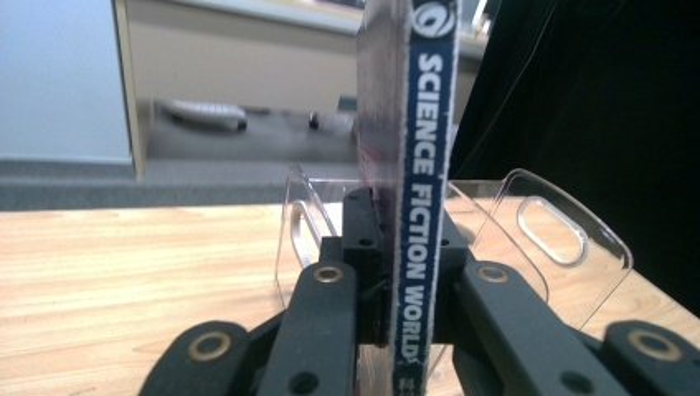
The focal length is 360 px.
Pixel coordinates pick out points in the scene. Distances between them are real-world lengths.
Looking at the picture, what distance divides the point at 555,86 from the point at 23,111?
6.150ft

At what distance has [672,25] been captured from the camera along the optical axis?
1039mm

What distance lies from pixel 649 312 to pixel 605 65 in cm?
107.9

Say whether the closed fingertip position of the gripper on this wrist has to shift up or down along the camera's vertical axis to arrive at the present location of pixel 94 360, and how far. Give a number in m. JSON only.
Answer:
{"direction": "down", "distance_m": 0.110}

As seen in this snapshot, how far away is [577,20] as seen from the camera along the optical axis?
4.129 feet

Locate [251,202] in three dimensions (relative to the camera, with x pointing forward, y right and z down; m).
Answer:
(1.424, -0.391, 0.015)

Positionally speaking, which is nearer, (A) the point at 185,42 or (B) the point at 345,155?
(A) the point at 185,42

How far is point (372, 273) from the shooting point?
7.9cm

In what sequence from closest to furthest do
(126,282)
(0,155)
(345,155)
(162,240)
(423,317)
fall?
(423,317) → (126,282) → (162,240) → (0,155) → (345,155)

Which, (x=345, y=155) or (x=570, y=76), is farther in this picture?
(x=345, y=155)

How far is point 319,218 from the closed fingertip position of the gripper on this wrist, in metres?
0.113

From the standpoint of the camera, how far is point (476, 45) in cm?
157.2

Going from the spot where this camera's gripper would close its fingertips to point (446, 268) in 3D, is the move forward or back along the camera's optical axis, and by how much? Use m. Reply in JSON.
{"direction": "back", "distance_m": 0.038}

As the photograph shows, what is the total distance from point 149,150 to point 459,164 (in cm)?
137.6

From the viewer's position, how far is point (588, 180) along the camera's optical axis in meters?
1.259

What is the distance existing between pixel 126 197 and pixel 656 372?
1503 millimetres

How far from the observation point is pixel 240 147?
5.789ft

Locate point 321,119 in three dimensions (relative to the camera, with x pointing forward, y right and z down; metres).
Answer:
(2.280, -0.186, -0.501)

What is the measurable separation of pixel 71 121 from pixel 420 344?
1.560 meters

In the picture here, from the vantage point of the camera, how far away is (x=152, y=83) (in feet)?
4.157

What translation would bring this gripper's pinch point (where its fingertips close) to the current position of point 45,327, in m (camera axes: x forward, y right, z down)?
(0.155, -0.240, 0.090)

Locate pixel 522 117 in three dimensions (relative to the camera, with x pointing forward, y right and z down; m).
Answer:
(1.458, 0.703, -0.329)

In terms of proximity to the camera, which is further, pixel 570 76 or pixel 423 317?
pixel 570 76

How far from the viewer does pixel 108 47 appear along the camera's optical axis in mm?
1149

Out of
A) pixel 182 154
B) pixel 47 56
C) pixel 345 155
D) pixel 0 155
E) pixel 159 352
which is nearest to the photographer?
pixel 159 352

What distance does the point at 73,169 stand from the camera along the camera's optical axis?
51.72 inches

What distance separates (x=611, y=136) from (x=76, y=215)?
4.711ft
